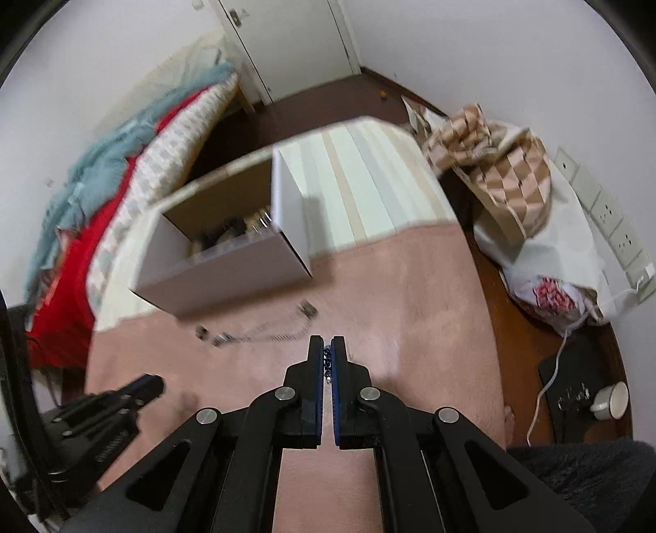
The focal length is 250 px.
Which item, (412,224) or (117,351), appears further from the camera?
(117,351)

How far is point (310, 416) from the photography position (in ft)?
0.234

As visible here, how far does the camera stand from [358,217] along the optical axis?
250 millimetres

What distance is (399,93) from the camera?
4.306 ft

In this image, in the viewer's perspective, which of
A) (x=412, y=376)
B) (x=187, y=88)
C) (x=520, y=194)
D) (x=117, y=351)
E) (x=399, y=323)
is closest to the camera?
(x=412, y=376)

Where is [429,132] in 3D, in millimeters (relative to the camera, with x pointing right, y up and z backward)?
(340, 482, -682)

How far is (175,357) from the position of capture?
0.757 feet

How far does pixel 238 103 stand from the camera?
1.760 m

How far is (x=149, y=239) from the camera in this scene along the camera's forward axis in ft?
0.793

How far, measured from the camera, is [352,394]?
0.262 ft

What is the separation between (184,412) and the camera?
19.5 centimetres

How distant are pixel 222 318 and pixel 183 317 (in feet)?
0.206

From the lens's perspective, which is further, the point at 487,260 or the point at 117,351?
the point at 487,260

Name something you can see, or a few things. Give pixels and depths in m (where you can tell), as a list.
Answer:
- blue-stone bracelet (327, 365)
- checked cloth (500, 164): 0.502 m
- cup (611, 400)
- necklace (267, 334)
- bag (545, 295)

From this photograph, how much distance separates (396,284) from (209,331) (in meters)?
0.187

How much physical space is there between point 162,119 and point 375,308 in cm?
188.7

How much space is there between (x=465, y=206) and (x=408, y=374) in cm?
61.7

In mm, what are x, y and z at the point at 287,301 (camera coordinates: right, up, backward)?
(-35, -21, -225)
